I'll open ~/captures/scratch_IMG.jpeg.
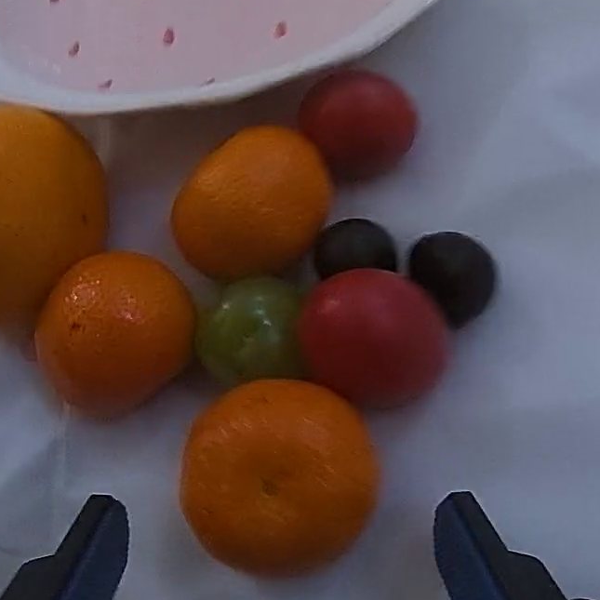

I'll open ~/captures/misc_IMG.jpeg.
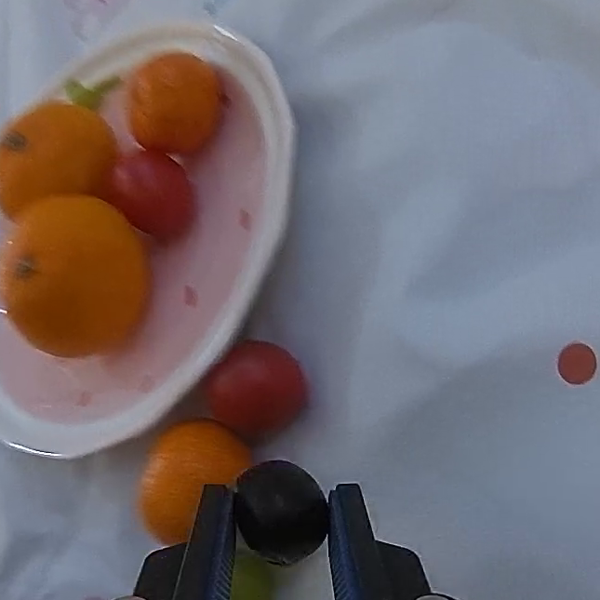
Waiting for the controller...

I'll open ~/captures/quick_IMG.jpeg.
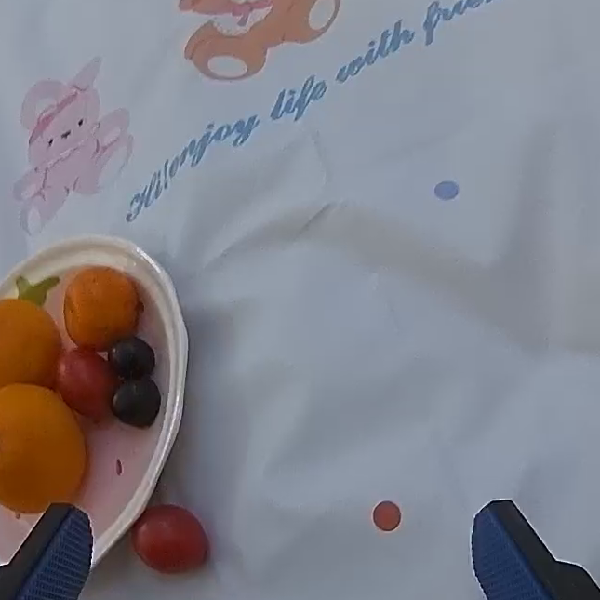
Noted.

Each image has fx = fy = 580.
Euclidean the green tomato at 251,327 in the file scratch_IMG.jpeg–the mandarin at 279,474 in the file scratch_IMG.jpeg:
3.8 cm.
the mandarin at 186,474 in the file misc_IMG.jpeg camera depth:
17.4 cm.
